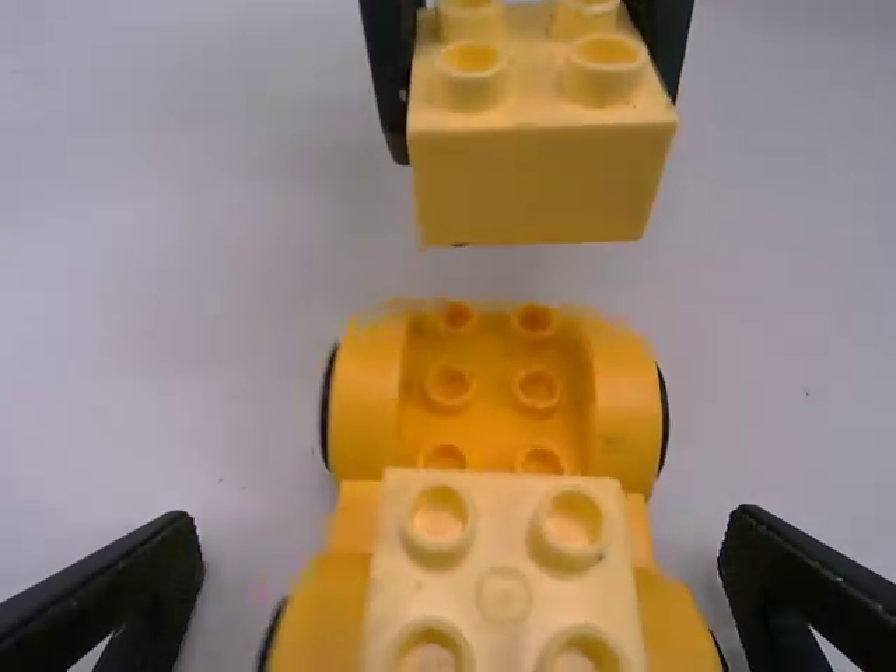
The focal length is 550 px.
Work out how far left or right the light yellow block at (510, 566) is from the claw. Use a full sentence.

The TCP must translate sideways to align with the light yellow block at (510, 566), by 6 millimeters right.

